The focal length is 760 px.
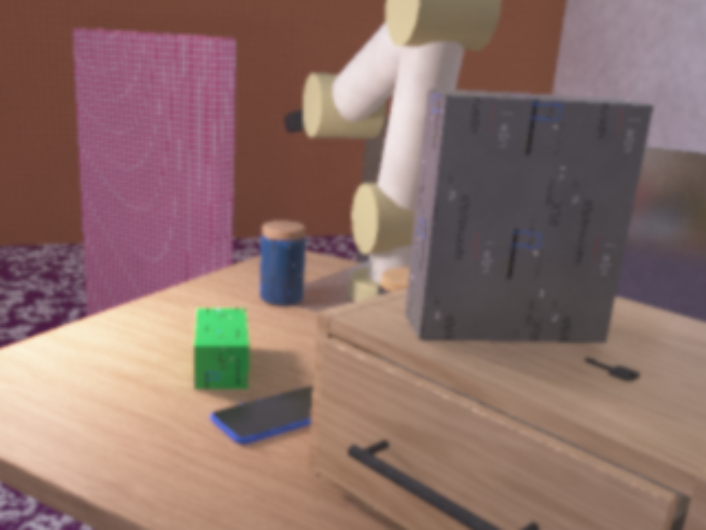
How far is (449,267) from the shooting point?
0.618 m

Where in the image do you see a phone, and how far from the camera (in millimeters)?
[267,416], 809 millimeters

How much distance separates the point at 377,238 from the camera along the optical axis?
3.757 ft

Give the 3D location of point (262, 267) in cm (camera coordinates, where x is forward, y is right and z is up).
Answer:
(115.6, -13.9, -0.4)

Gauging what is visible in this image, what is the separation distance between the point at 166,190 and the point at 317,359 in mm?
2052

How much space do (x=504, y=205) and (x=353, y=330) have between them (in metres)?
0.164

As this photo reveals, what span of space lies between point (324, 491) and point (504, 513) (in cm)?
20.3

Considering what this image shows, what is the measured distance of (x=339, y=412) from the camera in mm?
663

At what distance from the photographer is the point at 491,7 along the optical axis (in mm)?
1017

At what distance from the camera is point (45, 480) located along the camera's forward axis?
0.677 meters

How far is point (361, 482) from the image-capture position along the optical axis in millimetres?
657

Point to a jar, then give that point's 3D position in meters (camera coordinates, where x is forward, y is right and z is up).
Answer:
(282, 262), at (1.139, -0.107, 0.003)

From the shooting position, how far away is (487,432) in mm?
550

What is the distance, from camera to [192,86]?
8.080ft

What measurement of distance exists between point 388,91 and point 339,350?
0.658 metres

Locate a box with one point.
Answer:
(522,216)

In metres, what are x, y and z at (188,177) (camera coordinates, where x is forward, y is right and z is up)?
(2.556, -0.560, 0.297)
